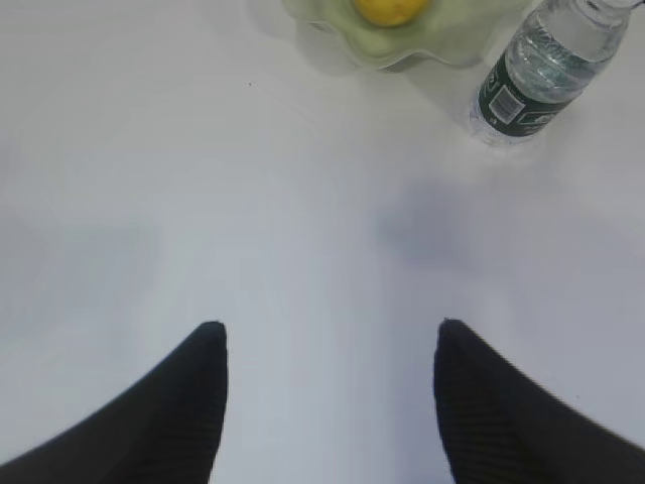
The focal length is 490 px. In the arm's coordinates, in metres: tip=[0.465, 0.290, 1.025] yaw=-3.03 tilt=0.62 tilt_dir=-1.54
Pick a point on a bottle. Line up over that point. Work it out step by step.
Bottle: at (538, 72)
Where the gripper would land: (303, 354)
Gap right in the image ≈ 0.143 m
Gap up in the image ≈ 0.176 m
Image right, in the arm's axes = (cos(yaw), sin(yaw)) = (cos(-3.03), sin(-3.03)) = (-0.994, -0.111)
Image up, in the arm's axes = (-sin(yaw), cos(yaw)) = (0.111, -0.994)
Move = gap right * image right + gap up * image up = 0.143 * (-0.994, -0.111) + 0.176 * (0.111, -0.994) = (-0.123, -0.191) m
Target = tip + move = (0.465, 0.290) + (-0.123, -0.191) = (0.342, 0.099) m
Distance to move = sqrt((-0.123)^2 + (-0.191)^2) = 0.227 m
Lined up before moving (within 0.02 m)? 0.227 >= 0.02, so no
